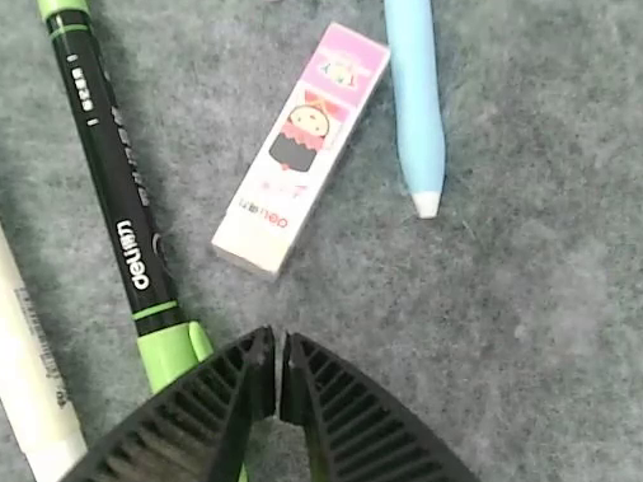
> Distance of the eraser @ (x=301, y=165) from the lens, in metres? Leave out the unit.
0.127
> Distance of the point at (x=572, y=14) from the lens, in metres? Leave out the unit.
0.156
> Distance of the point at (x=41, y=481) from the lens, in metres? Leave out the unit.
0.117
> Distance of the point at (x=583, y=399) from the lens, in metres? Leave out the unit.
0.145
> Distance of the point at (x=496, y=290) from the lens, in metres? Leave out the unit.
0.144
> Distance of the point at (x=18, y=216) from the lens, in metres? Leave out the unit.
0.133
